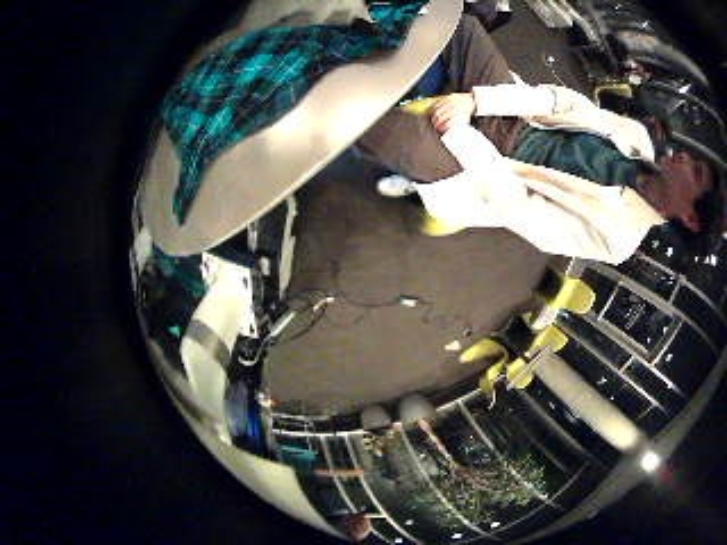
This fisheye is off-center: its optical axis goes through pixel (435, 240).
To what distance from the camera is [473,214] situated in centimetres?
53.9

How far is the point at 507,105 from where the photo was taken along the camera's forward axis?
1.273 ft

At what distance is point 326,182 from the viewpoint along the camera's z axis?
76.4 cm

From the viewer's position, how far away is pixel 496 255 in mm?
1557

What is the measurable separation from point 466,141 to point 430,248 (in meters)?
0.869

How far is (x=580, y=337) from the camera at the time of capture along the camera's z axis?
90.55 inches

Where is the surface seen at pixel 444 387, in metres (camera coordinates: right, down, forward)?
(0.133, 2.553, 2.369)

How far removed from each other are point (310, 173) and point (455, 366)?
2812 mm

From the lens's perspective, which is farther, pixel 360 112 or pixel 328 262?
pixel 328 262

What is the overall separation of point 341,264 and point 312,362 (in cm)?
110.1

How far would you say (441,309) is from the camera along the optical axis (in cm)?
148.9

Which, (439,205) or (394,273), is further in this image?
(394,273)

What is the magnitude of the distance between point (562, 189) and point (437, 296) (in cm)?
124.6

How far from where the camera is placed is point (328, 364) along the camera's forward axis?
46.13 inches

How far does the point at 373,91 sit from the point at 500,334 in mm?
2841

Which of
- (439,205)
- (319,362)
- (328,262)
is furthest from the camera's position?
(319,362)

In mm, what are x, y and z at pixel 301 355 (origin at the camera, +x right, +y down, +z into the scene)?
(-1164, 993, 1022)

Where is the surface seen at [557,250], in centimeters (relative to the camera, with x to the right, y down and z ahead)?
(34.4, 3.1, 42.0)

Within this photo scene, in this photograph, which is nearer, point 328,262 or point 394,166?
point 394,166

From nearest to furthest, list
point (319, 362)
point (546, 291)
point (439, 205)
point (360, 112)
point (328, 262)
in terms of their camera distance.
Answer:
point (360, 112)
point (439, 205)
point (328, 262)
point (319, 362)
point (546, 291)

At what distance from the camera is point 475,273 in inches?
59.53

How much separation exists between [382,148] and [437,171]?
0.155 m

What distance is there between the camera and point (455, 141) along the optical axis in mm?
392
